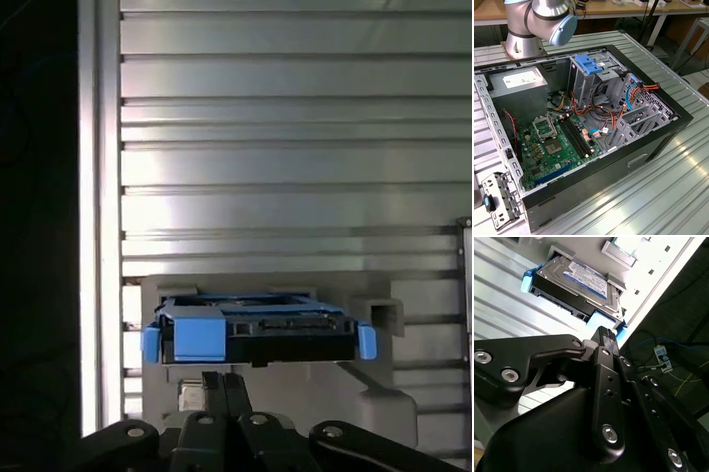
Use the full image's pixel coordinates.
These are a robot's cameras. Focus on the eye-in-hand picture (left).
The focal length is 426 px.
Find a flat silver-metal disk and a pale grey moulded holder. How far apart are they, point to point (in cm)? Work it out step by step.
Flat silver-metal disk: pixel (255, 336), depth: about 21.8 cm
Pale grey moulded holder: pixel (390, 406), depth: about 22.7 cm
Gap across the image: about 8.4 cm
Depth gap = 22.7 - 21.8 = 0.9 cm
Straight-line distance = sqrt(gap across the image^2 + depth gap^2) = sqrt(8.4^2 + 0.9^2) = 8.4 cm
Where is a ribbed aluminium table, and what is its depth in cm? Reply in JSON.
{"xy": [314, 106], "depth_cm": 38.2}
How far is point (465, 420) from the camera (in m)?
0.372
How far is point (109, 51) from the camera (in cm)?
37.8
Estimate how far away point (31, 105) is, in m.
1.203
